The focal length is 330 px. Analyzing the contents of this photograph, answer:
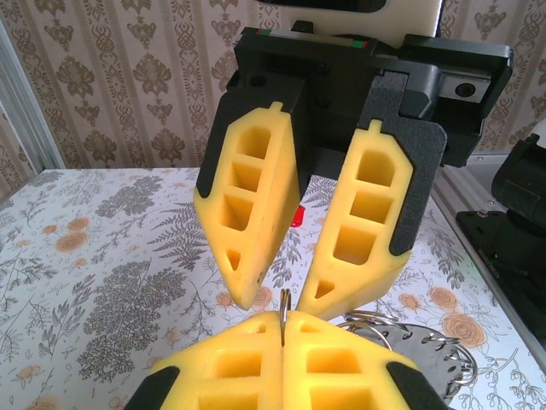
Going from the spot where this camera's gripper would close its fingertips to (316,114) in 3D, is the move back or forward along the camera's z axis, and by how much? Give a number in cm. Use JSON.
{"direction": "forward", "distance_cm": 4.0}

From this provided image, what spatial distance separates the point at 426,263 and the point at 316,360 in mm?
380

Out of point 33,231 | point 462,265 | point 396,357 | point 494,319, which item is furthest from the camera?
point 33,231

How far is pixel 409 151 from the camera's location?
0.097 metres

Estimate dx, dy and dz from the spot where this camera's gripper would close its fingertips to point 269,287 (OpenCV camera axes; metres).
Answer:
(-0.010, 0.060, 0.291)

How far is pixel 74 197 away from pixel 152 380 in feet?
1.940

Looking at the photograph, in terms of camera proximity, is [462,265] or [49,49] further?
[49,49]

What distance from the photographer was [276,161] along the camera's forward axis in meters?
0.107

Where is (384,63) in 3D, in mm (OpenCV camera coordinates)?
(35, -46, 107)

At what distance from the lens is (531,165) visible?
0.319 metres

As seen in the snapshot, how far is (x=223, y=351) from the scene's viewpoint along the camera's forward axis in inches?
2.81

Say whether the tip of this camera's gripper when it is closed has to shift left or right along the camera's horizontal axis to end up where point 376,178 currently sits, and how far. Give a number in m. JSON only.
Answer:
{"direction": "right", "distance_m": 0.031}

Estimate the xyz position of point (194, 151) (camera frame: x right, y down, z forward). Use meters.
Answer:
(-0.166, -0.109, 0.675)

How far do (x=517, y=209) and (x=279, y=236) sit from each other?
32.1 cm

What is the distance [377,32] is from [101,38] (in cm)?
60.0

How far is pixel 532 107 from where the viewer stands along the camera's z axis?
1.973 feet

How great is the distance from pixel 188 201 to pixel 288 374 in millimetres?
501

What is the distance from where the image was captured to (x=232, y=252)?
0.105 m

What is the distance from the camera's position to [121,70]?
1.936 ft

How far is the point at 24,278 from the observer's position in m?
0.406

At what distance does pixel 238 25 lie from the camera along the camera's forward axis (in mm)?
541

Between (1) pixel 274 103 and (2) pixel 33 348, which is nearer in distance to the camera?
(1) pixel 274 103

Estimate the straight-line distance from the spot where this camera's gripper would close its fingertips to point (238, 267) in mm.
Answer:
22

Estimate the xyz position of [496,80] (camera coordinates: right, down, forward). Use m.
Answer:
(0.072, -0.041, 0.107)

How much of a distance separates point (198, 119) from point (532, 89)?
608 mm

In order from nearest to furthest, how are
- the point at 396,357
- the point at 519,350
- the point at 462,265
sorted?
1. the point at 396,357
2. the point at 519,350
3. the point at 462,265
